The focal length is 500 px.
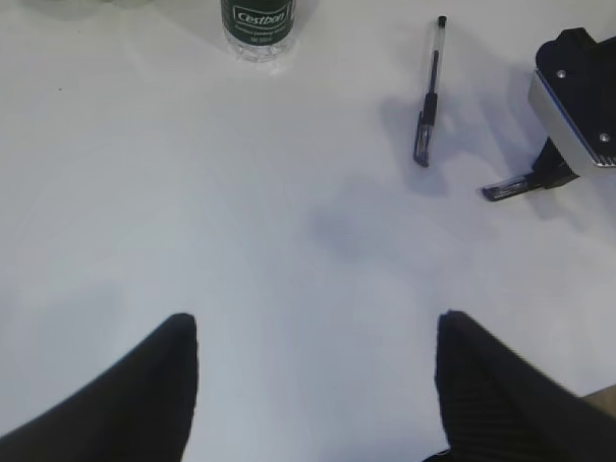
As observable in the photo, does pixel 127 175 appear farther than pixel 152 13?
No

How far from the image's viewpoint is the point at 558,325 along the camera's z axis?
38.1 cm

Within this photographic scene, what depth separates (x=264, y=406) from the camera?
1.130 feet

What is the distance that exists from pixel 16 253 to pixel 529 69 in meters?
0.443

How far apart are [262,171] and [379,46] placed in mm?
159

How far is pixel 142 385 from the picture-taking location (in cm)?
8.8

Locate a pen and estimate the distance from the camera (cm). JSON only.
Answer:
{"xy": [430, 91], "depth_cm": 42.6}

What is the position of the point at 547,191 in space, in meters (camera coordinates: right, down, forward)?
(0.196, -0.032, 0.412)

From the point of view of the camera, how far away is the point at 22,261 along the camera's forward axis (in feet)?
1.173

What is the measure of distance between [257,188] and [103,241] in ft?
0.390

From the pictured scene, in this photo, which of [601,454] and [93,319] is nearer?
[601,454]

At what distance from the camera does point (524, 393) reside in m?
0.083

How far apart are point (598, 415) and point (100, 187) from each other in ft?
1.204

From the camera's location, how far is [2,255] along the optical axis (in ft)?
1.173

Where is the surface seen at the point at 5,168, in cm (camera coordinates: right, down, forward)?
(-22.6, -4.7, 37.6)

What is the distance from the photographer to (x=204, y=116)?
0.404 metres

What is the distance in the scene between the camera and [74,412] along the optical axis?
7.9cm

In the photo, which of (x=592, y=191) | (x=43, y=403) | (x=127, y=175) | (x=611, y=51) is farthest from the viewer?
(x=592, y=191)

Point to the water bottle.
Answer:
(258,19)
